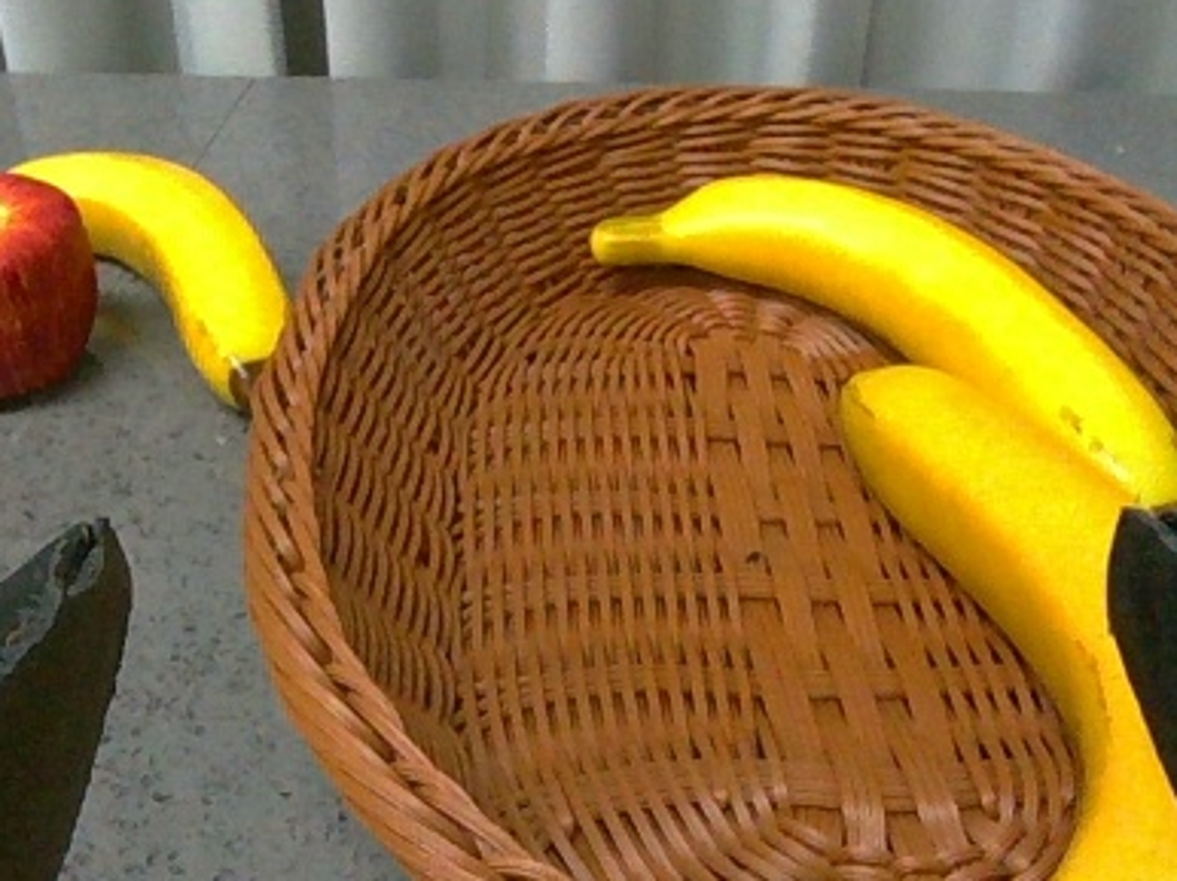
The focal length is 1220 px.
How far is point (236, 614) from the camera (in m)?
0.307
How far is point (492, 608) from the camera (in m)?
0.295
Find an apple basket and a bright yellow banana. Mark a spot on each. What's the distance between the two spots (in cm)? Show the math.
Apple basket: pixel (675, 724), depth ≈ 26.6 cm
Bright yellow banana: pixel (891, 266), depth ≈ 37.2 cm
Offset across the image ≈ 13.1 cm
Depth offset = 37.2 - 26.6 = 10.6 cm
Distance = √(offset across the image² + depth offset²) = √(13.1² + 10.6²) = 16.9 cm
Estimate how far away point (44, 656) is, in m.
0.083
